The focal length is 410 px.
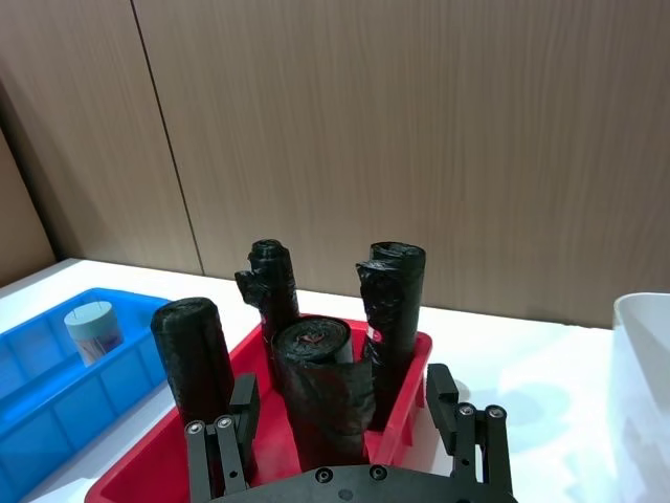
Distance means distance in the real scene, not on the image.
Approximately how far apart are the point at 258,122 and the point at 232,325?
0.926ft

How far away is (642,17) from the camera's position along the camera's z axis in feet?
1.153

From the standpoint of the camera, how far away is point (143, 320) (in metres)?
0.521

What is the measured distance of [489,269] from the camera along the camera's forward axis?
0.504 meters

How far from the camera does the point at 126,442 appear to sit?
39.5 cm

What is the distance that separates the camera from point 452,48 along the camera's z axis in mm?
425

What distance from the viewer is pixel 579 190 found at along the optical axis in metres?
0.426

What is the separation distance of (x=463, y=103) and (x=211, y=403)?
38.1cm

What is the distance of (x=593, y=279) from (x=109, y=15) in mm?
735

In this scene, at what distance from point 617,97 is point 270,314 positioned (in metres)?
0.382

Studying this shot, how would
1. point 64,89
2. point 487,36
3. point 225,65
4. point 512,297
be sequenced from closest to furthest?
point 487,36
point 512,297
point 225,65
point 64,89

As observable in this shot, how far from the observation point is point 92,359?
466 millimetres

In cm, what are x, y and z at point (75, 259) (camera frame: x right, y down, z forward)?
(-55.4, 1.6, 88.2)

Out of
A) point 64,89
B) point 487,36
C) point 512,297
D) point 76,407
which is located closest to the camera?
point 76,407

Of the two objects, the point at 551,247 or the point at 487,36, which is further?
the point at 551,247

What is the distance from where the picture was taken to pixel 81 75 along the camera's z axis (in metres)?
0.667

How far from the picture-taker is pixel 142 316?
0.519 m

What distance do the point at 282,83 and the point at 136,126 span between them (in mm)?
286

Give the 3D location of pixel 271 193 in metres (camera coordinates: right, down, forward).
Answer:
(-0.089, -0.085, 0.600)

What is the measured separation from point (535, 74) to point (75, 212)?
2.744 ft

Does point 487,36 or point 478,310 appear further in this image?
point 478,310

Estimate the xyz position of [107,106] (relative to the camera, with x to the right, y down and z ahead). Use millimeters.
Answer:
(-370, -239, 671)

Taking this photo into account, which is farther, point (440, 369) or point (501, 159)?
point (501, 159)
